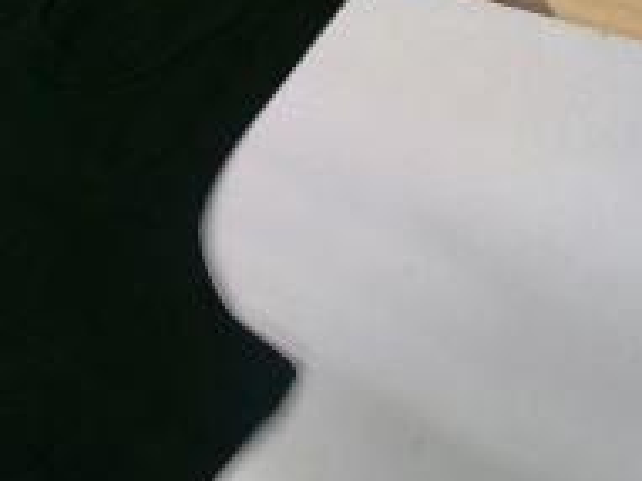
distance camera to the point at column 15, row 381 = 0.242 metres
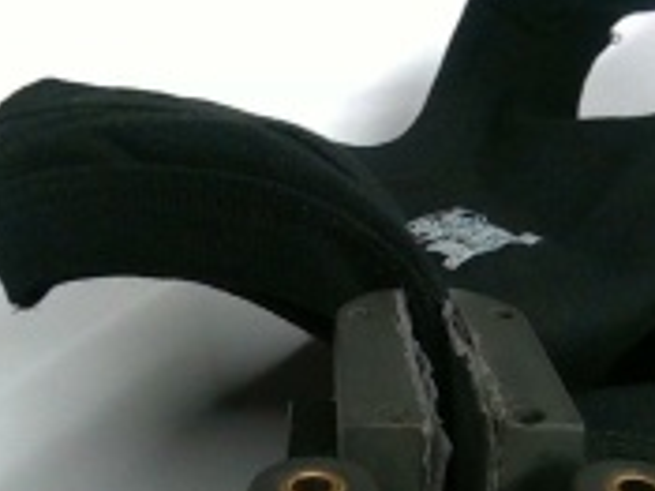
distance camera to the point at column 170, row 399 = 0.203 metres
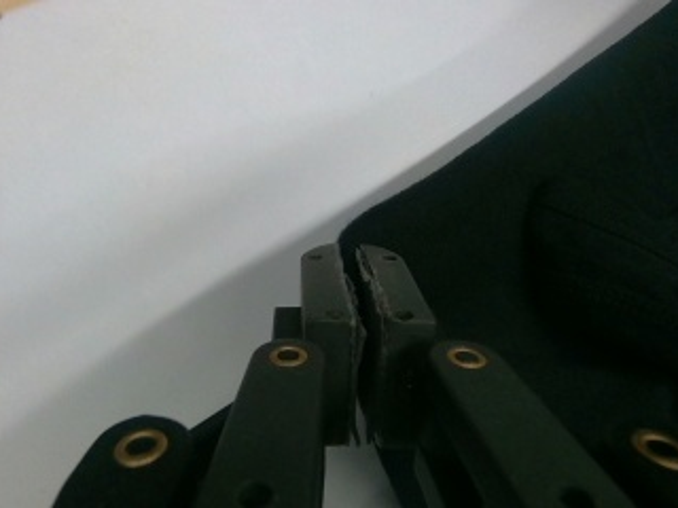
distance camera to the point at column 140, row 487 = 0.051 metres
